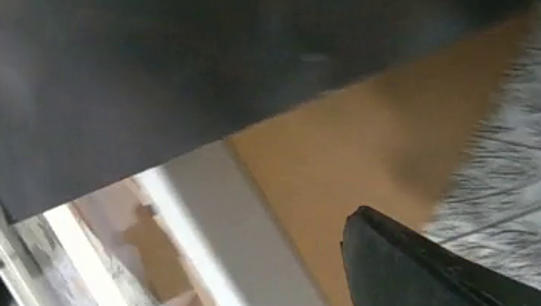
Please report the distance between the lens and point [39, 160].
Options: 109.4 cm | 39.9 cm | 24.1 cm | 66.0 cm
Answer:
24.1 cm
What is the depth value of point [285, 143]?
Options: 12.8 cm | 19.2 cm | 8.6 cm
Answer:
19.2 cm
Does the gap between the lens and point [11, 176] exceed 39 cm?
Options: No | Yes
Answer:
No
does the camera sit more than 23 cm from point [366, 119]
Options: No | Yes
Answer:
No
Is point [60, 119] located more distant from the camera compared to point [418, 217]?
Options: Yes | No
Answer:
Yes
